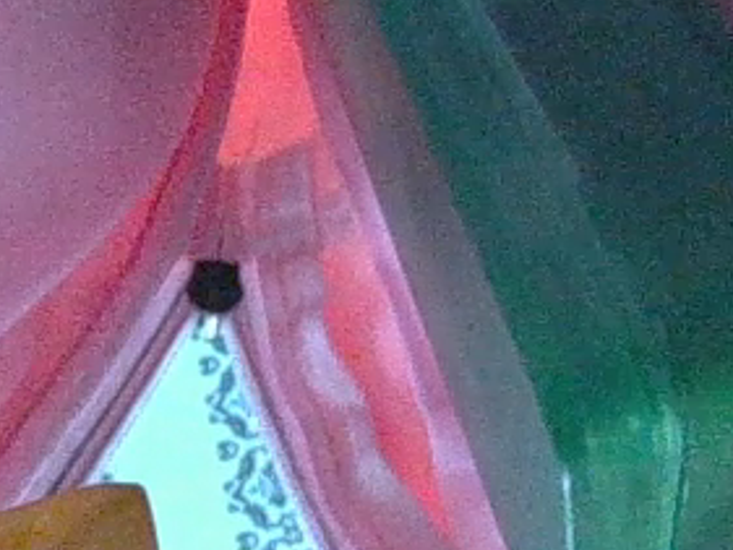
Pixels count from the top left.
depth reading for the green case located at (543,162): 8 cm
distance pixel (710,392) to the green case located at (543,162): 2 cm
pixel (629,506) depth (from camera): 8 cm
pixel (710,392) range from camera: 7 cm
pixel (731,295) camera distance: 7 cm
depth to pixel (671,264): 7 cm
